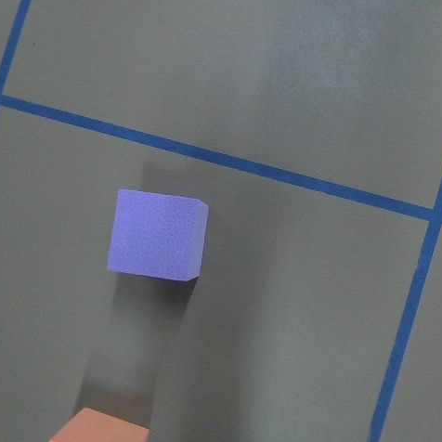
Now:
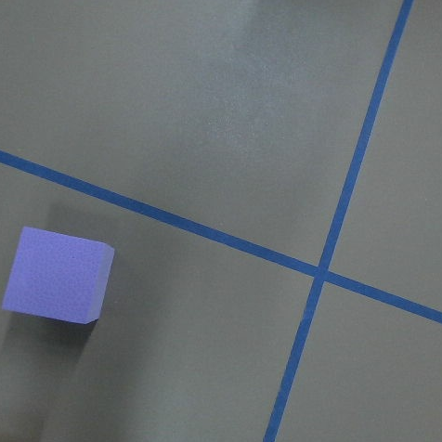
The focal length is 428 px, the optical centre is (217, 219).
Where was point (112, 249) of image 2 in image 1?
[206, 205]
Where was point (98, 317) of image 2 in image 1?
[199, 274]
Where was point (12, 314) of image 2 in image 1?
[118, 274]
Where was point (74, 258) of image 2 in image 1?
[170, 216]
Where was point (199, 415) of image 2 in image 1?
[308, 370]
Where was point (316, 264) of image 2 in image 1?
[431, 206]
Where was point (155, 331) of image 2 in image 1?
[256, 287]
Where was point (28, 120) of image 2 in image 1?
[113, 84]
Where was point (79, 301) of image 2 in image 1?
[178, 258]
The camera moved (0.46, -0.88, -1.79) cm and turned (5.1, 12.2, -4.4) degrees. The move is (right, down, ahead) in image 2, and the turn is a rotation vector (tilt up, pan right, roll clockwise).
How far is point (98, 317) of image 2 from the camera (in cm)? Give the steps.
In image 1: (199, 274)
Lens distortion: small
With the camera's turn undone = (199, 274) rotated by (-5.1, -12.2, 4.4) degrees = (98, 311)
Disparity in y = 311 - 317 = -6 px, too small to triangulate
Depth by eye ≈ 36.4 cm
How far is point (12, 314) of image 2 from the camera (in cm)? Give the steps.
In image 1: (118, 274)
Lens distortion: small
With the camera's turn undone = (118, 274) rotated by (-5.1, -12.2, 4.4) degrees = (7, 307)
Disparity in y = 307 - 314 = -7 px, too small to triangulate
Depth by eye ≈ 36.1 cm
